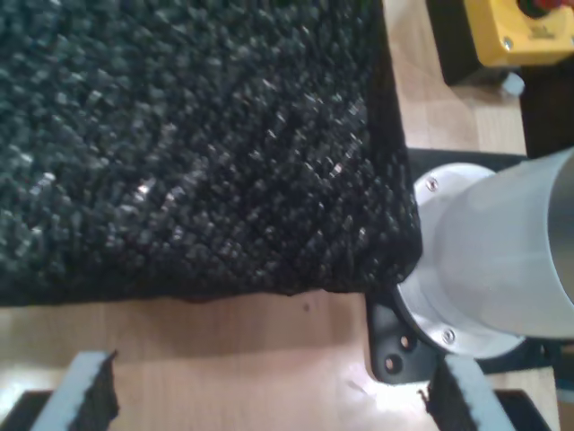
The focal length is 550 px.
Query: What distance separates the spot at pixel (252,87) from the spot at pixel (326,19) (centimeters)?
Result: about 5.4 cm
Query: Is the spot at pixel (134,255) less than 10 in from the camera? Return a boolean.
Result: true
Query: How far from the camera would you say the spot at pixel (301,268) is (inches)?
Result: about 8.7 in
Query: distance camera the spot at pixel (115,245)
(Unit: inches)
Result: about 7.7 in
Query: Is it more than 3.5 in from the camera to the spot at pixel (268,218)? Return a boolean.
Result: true
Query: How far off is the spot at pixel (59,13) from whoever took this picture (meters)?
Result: about 0.205 m
